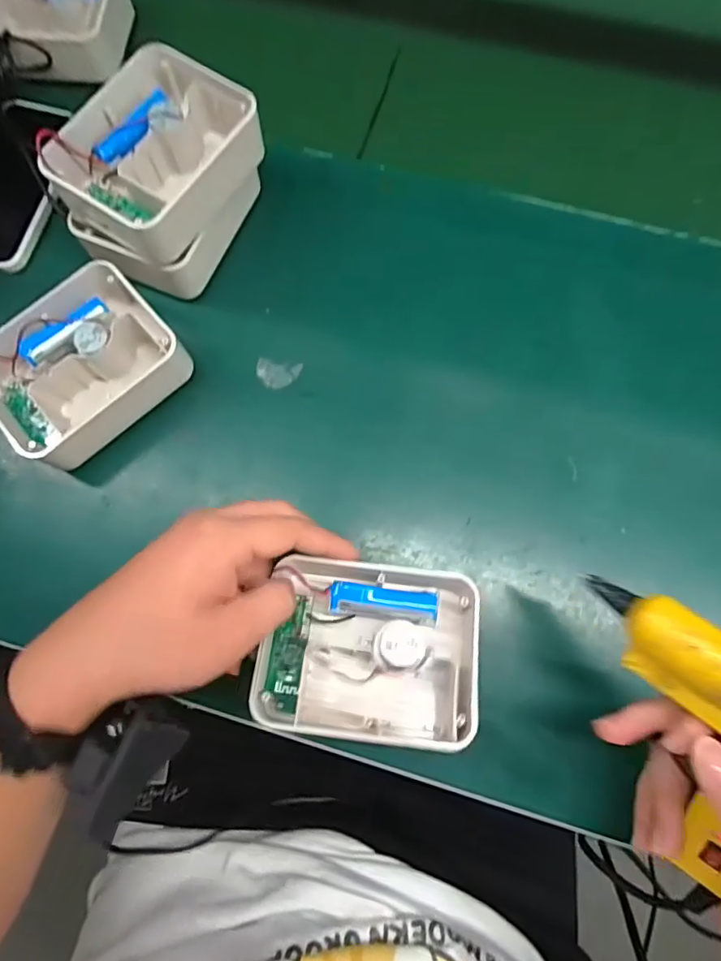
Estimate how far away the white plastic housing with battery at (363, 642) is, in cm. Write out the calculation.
Opposite edges: (256, 653), (478, 653)
Real span ≈ 13.5 cm
Span in pixels = 478 - 256 = 222 px
Focal length ≈ 530 px
Depth = focal length × real span / span in pixels = 530 × 13.5 / 222 = 32.2 cm
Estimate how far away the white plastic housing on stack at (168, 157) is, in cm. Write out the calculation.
Opposite edges: (220, 75), (90, 225)
Real span ≈ 13.9 cm
Span in pixels = √((220 - 90)² + (225 - 75)²) = 198 px
Depth = focal length × real span / span in pixels = 530 × 13.9 / 198 = 37.2 cm
